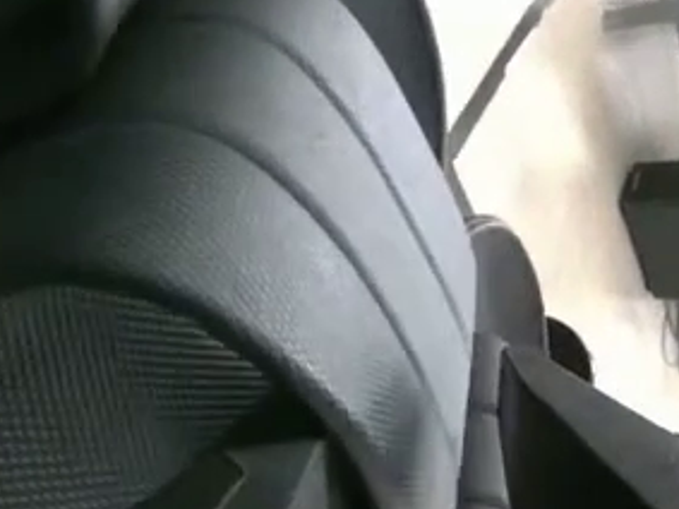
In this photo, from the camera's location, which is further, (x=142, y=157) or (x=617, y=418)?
(x=142, y=157)

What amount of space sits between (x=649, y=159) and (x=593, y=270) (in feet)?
2.87

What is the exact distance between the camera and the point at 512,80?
8.356ft

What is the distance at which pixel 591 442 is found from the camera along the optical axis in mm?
76

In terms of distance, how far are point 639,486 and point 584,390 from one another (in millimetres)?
23

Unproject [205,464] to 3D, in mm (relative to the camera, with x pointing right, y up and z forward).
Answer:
(-12, -19, 71)

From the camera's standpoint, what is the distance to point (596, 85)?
3182 mm

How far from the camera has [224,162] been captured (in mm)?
105

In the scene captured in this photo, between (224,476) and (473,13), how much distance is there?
95.07 inches

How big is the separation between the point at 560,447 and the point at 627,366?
3.68 metres

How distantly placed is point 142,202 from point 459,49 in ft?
7.41

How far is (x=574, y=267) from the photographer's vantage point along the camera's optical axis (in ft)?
9.82

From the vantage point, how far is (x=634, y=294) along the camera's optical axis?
141.29 inches

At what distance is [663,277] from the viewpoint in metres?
3.38

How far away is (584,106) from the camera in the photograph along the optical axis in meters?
3.08

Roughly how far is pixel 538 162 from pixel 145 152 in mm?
2729

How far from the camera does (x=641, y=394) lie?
368.4cm

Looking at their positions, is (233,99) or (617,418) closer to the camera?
(617,418)

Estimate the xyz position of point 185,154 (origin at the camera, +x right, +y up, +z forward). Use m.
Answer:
(-0.020, 0.013, 0.104)

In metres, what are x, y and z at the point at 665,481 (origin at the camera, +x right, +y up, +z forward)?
(0.029, -0.020, 0.067)
